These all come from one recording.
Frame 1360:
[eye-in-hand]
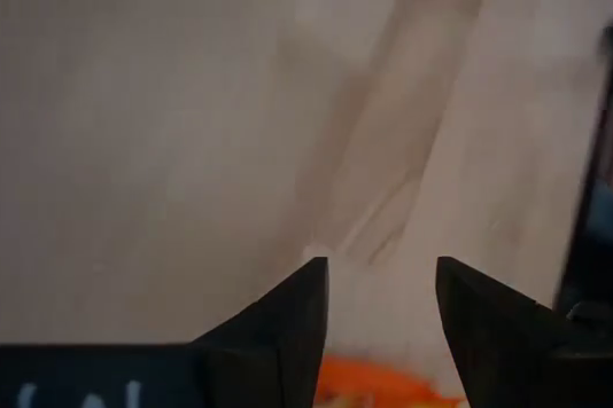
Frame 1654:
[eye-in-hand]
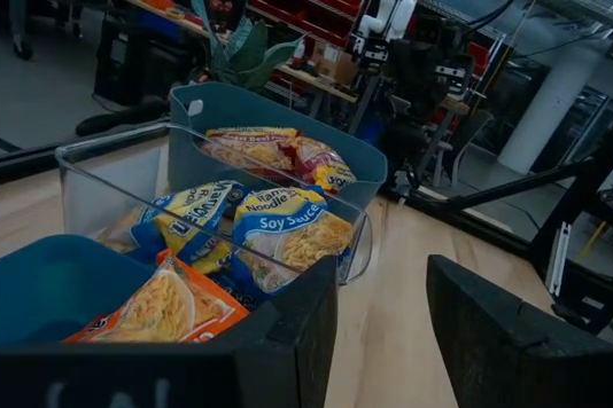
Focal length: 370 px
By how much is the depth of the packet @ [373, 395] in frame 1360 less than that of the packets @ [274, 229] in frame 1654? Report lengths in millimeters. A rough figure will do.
144 mm
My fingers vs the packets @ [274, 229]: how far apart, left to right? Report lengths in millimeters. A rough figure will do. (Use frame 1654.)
75 mm to the left
